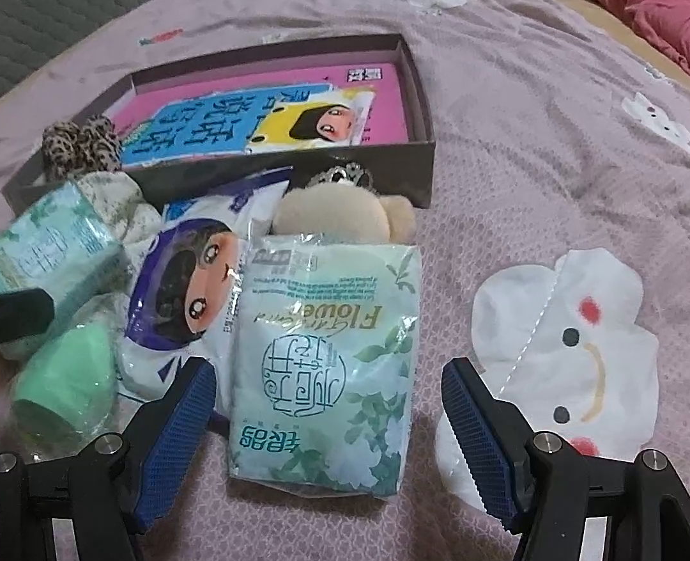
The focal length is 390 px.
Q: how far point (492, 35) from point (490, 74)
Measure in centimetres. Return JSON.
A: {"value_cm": 11.9}
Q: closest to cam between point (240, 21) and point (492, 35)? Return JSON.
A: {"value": "point (492, 35)"}
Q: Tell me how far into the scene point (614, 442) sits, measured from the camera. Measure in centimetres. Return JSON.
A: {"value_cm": 11.5}
